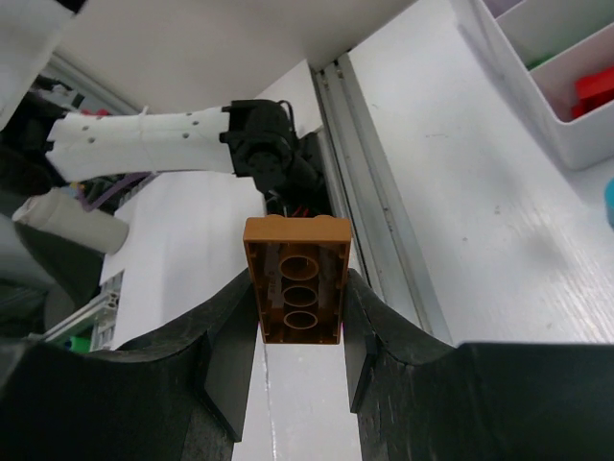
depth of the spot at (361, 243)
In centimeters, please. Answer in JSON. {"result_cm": 43.8}
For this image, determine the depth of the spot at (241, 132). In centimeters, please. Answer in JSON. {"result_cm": 40.3}
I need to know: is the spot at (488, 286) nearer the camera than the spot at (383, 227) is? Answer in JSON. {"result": true}
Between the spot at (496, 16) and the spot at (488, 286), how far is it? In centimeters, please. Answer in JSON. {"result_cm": 25.1}
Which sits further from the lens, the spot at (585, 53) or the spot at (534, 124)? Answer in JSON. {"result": "spot at (534, 124)"}
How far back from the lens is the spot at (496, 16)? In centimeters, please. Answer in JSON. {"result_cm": 34.9}
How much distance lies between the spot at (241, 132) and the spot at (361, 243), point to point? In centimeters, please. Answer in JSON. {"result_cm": 18.2}
